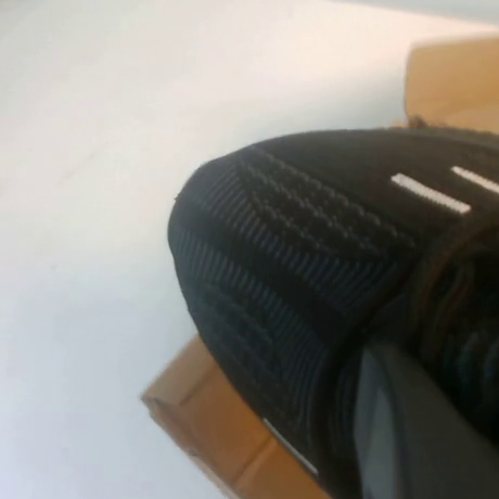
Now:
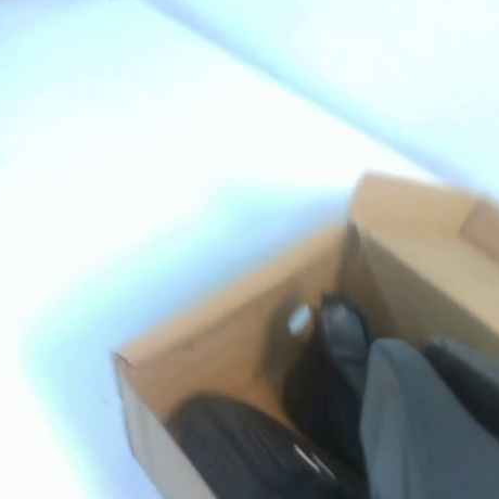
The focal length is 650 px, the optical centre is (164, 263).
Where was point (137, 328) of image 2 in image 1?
[181, 328]
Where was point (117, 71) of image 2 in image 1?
[84, 36]
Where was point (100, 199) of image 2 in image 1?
[101, 188]
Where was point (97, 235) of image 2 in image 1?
[108, 233]
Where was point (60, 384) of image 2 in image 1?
[111, 427]
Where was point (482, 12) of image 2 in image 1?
out of view
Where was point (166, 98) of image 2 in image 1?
[144, 45]
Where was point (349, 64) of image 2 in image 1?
out of view
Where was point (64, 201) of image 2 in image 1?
[64, 205]
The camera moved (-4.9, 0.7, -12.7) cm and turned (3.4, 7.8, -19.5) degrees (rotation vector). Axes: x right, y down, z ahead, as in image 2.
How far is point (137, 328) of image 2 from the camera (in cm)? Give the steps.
In image 1: (181, 328)
Lens distortion: small
Without the rotation = (181, 328) rotated by (-3.4, -7.8, 19.5) degrees = (64, 354)
Disparity in x = 64 - 137 = -73 px
Pixels from centre = 64 - 164 = -100 px
Depth = (focal length * move right - pixels from centre * move ahead) / disparity = (650 * (-4.9) - (-100) * (-12.7)) / (-73) = (-3185 - 1270) / (-73) = -4455 / (-73) = 61.0 cm
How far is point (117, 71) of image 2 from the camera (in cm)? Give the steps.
In image 1: (84, 36)
Lens distortion: small
Without the rotation = (84, 36) rotated by (-3.4, -7.8, 19.5) degrees = (71, 46)
Disparity in x = 71 - 117 = -46 px
Pixels from centre = 71 - 164 = -93 px
Depth = (focal length * move right - pixels from centre * move ahead) / disparity = (650 * (-4.9) - (-93) * (-12.7)) / (-46) = (-3185 - 1181.1) / (-46) = -4366.1 / (-46) = 94.9 cm
